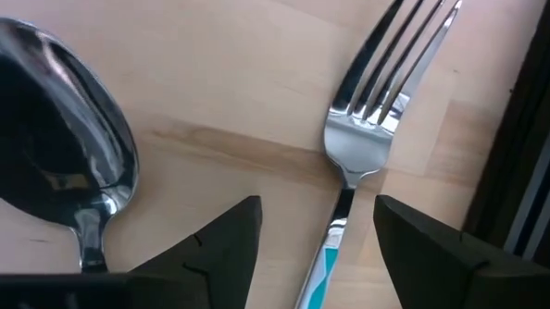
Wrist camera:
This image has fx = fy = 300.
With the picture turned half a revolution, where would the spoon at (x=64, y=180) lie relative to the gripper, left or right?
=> right
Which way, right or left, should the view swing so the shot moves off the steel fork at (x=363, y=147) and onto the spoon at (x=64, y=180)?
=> left
